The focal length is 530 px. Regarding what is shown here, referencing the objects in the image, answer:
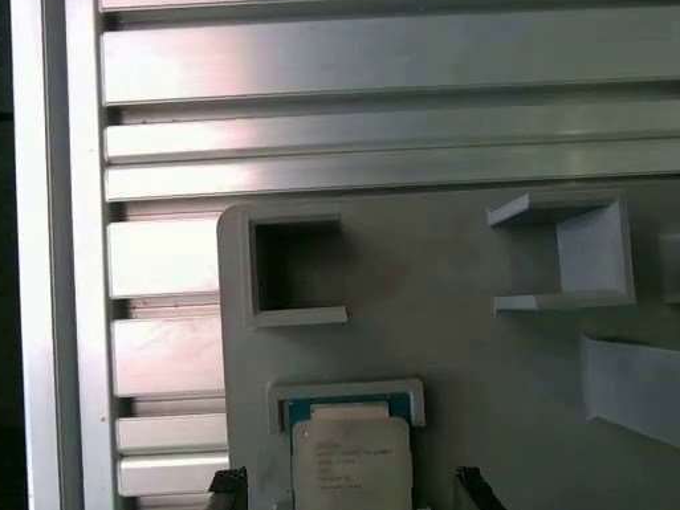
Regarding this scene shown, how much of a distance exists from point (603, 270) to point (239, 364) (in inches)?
5.35

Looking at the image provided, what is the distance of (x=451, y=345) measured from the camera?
0.679 feet

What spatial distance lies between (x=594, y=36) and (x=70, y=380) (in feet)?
0.854

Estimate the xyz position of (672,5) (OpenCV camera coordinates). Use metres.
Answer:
(0.140, -0.105, 0.230)

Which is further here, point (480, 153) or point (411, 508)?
point (480, 153)

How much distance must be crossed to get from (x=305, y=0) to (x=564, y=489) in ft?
0.735

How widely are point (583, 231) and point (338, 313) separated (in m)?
0.095

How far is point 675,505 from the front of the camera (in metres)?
0.207

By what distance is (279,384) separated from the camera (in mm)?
199

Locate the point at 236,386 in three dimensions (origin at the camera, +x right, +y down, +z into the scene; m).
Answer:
(-0.040, 0.051, 0.202)

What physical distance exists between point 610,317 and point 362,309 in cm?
9.9

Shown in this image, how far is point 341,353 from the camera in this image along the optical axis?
0.205 m

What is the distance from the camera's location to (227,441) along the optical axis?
7.86 inches

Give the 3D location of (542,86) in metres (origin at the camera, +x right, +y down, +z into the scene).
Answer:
(0.084, -0.070, 0.225)

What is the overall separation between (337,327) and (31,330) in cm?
12.4

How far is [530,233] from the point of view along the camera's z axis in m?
0.212

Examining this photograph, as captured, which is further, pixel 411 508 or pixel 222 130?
pixel 222 130

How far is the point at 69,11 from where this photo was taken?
218 mm

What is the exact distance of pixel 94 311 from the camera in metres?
0.209

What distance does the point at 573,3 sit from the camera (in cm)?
23.0
